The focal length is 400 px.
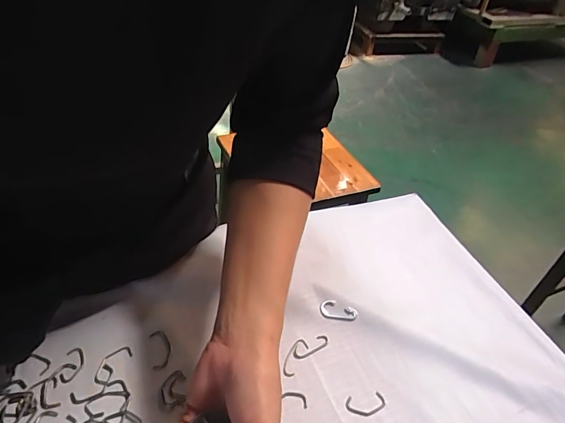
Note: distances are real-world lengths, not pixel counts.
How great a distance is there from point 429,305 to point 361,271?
81mm

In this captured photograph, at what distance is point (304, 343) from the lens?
1.274 feet

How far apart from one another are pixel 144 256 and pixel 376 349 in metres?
0.242

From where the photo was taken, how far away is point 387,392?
0.360m

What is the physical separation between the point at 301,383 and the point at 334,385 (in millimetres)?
30

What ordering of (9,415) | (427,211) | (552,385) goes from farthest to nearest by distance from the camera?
(427,211), (552,385), (9,415)

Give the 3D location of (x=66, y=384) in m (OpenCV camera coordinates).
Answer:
(-0.183, 0.147, 0.342)

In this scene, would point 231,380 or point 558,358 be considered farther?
point 558,358

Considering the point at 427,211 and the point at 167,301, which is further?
the point at 427,211

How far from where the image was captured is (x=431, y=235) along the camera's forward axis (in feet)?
1.741

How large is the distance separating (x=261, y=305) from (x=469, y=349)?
23.8cm

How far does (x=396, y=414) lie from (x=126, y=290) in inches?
11.08

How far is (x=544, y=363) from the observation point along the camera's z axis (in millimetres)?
388

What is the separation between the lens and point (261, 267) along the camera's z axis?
1.016ft

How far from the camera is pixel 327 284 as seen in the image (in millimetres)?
434

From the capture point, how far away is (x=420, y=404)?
1.163 ft

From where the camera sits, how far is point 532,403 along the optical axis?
0.363 metres

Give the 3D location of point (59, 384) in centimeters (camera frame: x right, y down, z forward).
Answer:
(-18.9, 14.7, 34.2)

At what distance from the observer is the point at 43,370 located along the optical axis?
1.145 feet

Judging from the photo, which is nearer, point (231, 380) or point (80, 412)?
point (231, 380)

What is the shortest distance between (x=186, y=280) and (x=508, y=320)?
1.125 ft

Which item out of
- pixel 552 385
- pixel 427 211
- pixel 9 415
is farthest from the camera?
pixel 427 211

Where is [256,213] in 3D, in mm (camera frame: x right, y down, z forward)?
(-21, 2, 331)
